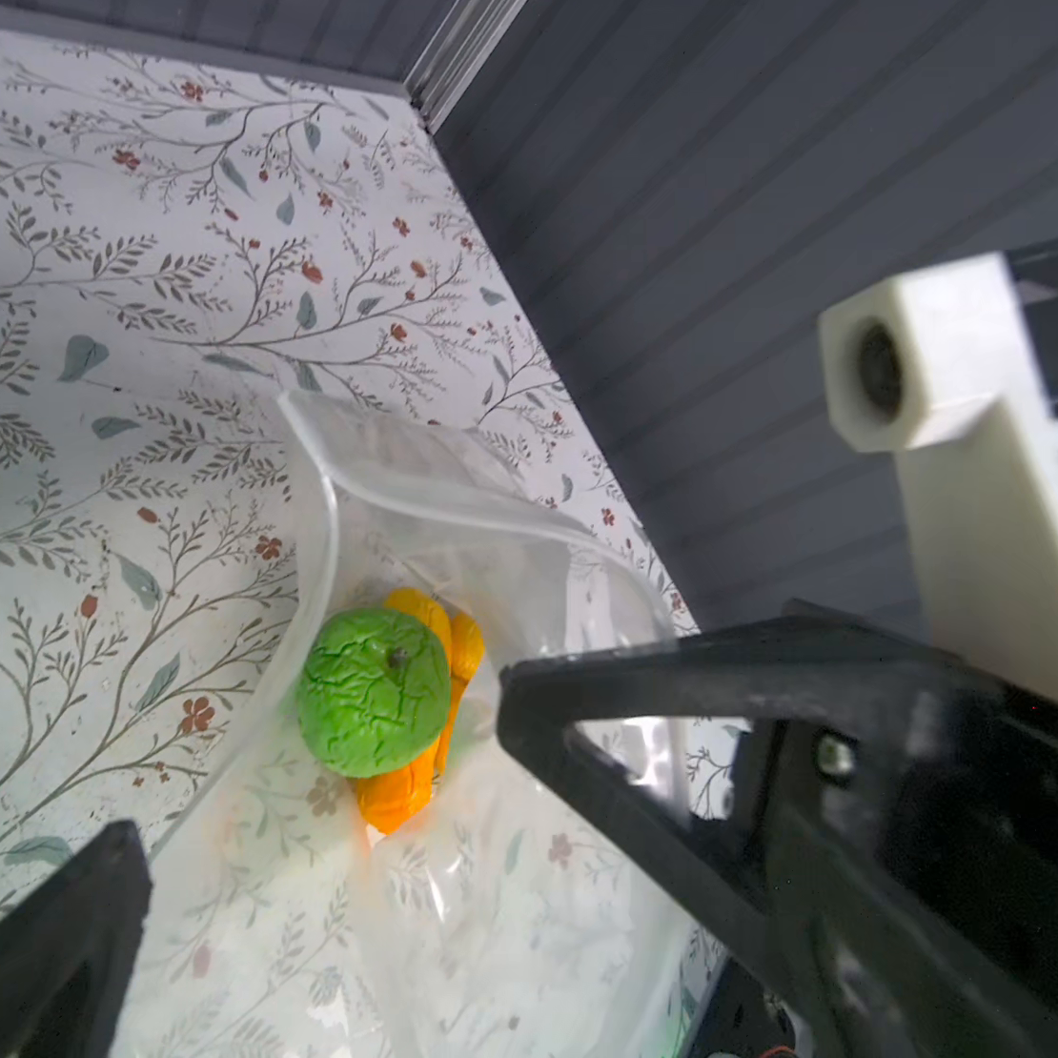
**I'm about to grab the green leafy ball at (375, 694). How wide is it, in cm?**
I'd estimate 6.7 centimetres.

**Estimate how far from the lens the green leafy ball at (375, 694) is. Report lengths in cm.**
It's 27.3 centimetres away.

